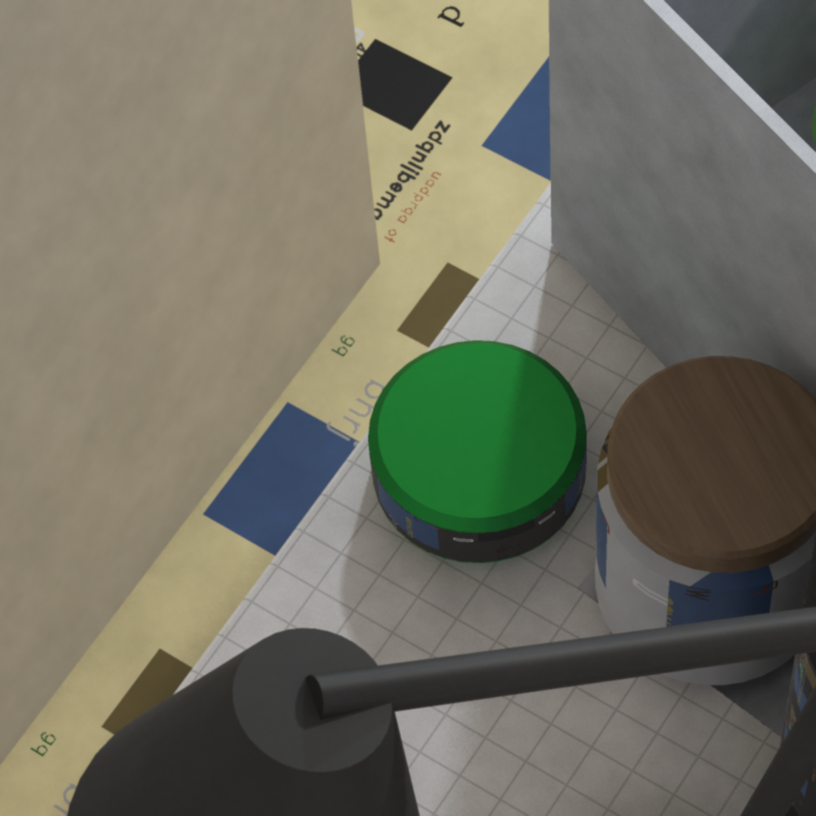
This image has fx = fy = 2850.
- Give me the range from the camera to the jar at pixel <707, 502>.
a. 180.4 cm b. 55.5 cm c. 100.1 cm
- c.
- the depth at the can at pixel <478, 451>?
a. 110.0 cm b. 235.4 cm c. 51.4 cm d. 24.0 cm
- a.
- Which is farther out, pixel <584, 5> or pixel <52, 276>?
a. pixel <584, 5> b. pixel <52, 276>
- b.
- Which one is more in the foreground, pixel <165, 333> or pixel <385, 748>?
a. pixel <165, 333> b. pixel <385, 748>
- b.
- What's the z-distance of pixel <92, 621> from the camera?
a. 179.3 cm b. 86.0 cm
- a.
